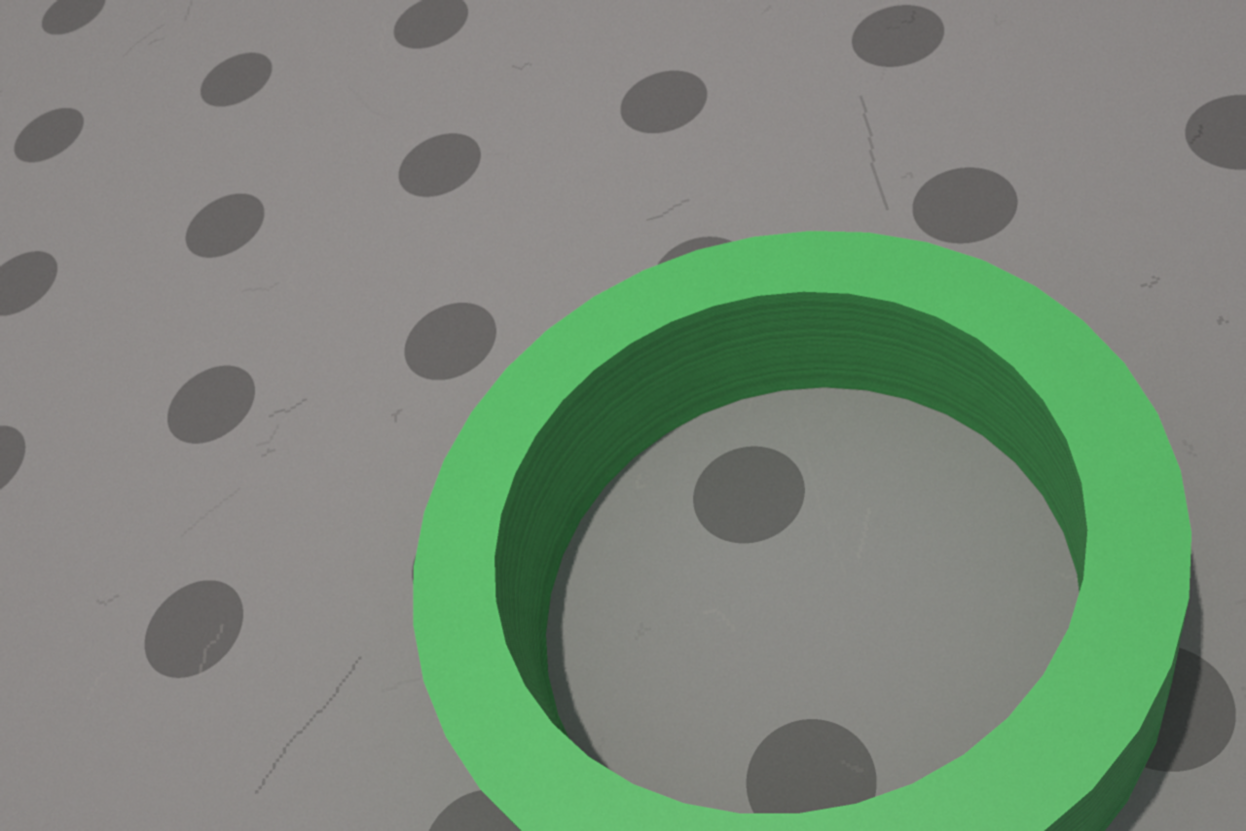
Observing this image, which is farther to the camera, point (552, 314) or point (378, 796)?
point (552, 314)

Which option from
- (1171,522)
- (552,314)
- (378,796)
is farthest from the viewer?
(552,314)

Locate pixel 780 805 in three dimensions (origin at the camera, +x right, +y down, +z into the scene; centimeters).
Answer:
(2.1, 5.1, 17.6)

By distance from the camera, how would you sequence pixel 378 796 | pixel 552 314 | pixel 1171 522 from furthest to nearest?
pixel 552 314, pixel 378 796, pixel 1171 522

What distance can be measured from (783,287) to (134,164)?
164 mm

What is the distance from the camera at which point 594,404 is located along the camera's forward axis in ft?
0.649

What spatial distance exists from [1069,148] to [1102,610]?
10.1 centimetres

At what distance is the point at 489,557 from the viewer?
18.0cm

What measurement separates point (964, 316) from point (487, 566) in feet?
0.240

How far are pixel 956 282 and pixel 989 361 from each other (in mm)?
13

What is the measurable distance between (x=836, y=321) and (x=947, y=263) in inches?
0.71

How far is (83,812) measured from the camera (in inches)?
7.91

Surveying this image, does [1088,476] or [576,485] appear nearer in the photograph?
[1088,476]

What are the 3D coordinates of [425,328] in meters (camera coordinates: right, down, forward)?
(-0.035, -0.016, 0.240)

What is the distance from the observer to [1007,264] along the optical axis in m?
0.216

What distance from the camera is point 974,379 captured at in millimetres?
189

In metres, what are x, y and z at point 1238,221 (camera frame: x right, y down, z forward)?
(0.097, -0.030, 0.210)

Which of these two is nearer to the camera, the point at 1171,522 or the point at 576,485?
the point at 1171,522

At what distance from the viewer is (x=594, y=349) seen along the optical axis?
19.6 cm

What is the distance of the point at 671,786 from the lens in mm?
181

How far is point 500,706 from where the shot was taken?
167mm

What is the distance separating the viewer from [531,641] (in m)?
0.189

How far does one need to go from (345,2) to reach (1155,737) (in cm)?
23.2
